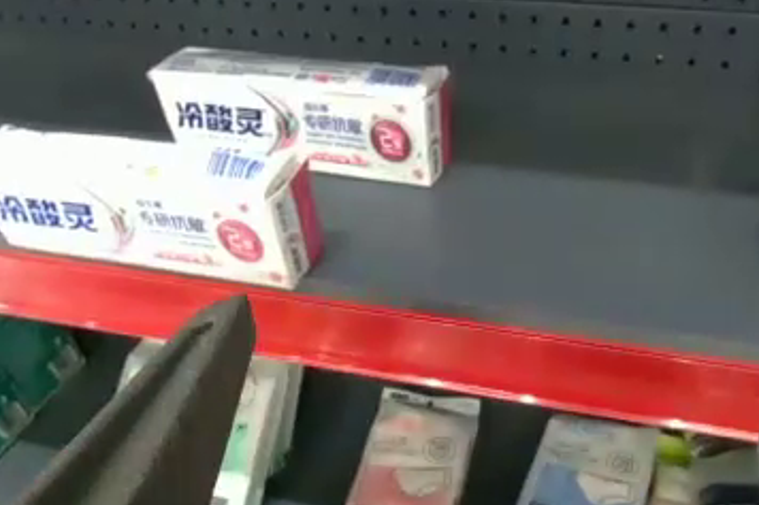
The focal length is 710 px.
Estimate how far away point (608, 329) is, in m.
0.35
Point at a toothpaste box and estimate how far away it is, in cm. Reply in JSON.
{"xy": [352, 111], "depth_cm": 43.6}
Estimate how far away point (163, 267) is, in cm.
40.7
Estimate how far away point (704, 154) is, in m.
0.48
